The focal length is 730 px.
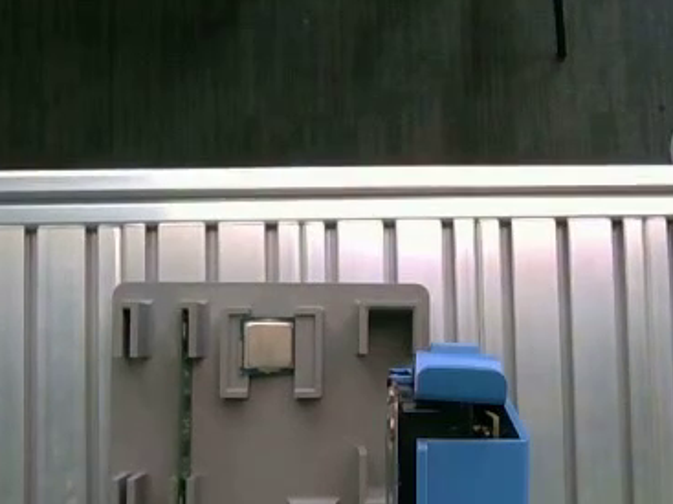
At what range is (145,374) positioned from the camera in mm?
474

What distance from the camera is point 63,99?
1.345 meters

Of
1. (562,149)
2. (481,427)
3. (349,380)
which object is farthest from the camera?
(562,149)

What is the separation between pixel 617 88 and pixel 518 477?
136.7 centimetres

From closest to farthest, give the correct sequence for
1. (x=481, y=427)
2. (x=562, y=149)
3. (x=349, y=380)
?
(x=481, y=427) → (x=349, y=380) → (x=562, y=149)

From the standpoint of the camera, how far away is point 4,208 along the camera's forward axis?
0.498 m

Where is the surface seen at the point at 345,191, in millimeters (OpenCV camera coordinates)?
(7, -40, 499)

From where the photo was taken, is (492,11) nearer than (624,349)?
No

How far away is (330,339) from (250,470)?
9.9 centimetres

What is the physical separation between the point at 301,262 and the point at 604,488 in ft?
0.838

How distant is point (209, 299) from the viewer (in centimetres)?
47.8

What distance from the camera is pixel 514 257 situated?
19.30 inches

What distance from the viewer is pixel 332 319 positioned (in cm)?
47.6

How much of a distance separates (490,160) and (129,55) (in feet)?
2.208

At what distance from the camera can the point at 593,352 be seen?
0.480m

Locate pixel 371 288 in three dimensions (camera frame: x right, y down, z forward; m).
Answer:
(0.023, 0.025, 0.479)

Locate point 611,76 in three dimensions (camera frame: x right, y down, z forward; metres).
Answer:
(0.516, -0.330, 1.345)

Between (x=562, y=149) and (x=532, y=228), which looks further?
(x=562, y=149)

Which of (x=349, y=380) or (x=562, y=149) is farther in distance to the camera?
(x=562, y=149)

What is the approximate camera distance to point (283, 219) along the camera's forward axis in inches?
19.49

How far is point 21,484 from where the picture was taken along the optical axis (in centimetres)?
47.5

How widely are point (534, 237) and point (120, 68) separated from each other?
1.052m

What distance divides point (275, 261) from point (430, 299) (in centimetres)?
10.7
